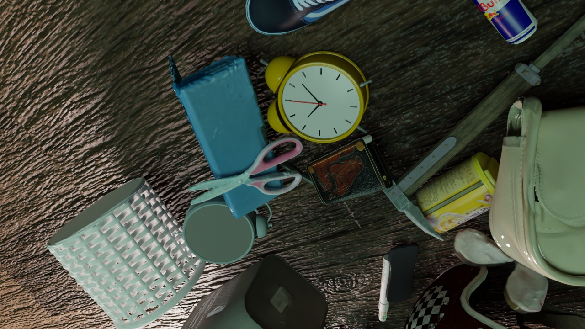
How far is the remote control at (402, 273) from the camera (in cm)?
66.3
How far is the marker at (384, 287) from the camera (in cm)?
69.7
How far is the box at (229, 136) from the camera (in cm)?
58.9
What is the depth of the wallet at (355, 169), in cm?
56.8
